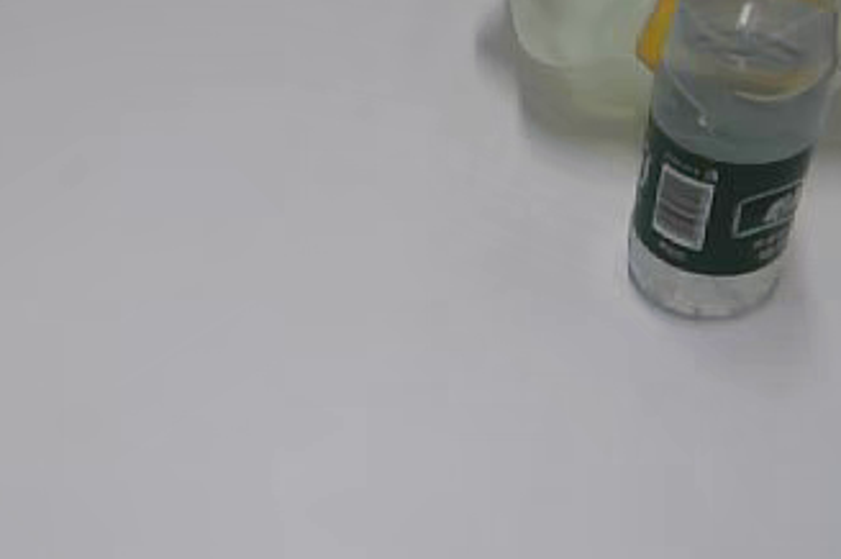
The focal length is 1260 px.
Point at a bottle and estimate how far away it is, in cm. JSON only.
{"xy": [747, 65], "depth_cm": 39.9}
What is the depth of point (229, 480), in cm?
42.5
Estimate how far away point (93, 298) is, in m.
0.482
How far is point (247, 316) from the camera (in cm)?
47.7
